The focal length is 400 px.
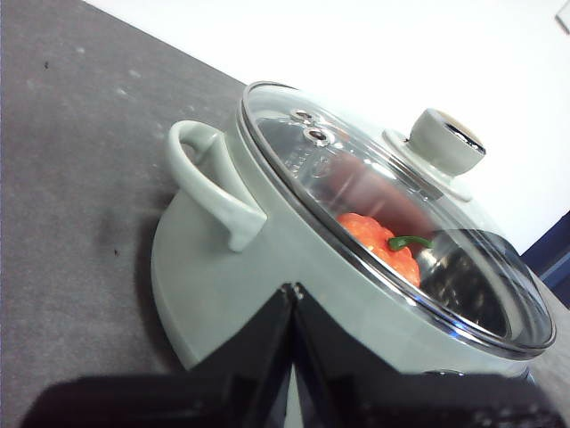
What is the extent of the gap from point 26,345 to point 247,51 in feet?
2.23

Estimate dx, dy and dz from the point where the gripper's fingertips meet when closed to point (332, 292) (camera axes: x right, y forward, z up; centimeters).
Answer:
(1.8, 4.1, -0.7)

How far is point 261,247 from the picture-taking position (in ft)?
0.61

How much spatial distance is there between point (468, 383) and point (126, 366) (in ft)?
0.70

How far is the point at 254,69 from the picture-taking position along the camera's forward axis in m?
0.80

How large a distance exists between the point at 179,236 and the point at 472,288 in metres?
0.21

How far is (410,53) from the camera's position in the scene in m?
0.88

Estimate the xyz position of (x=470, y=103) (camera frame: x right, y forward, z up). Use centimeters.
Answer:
(45.3, 103.0, 28.1)

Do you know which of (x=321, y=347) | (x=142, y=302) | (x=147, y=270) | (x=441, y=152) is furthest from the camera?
(x=147, y=270)

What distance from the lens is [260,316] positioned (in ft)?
0.34

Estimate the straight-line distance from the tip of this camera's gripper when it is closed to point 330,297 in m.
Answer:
0.05

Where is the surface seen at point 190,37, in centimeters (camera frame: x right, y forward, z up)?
(-18.0, 72.0, 31.3)

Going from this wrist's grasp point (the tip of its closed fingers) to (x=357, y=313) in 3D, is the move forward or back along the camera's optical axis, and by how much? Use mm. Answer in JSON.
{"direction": "forward", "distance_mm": 40}

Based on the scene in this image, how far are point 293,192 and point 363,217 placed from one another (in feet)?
0.46

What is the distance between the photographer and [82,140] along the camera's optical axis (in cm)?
35.8

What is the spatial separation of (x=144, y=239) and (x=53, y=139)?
120 mm

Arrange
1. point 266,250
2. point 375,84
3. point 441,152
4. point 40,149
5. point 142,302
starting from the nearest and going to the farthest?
point 266,250, point 441,152, point 142,302, point 40,149, point 375,84

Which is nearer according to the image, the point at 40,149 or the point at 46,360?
the point at 46,360

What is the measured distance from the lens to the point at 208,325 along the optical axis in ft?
0.68

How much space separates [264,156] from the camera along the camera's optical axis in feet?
0.63

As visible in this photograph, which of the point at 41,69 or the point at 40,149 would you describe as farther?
the point at 41,69

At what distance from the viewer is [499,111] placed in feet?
3.53

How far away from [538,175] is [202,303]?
4.609 feet

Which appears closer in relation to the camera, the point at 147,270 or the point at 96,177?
the point at 147,270

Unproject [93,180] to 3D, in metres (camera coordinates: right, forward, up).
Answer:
(-0.159, 0.325, 0.027)

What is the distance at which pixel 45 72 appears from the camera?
1.333ft

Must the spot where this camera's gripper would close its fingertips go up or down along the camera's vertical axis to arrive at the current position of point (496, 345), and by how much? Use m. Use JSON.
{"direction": "down", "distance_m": 0.032}
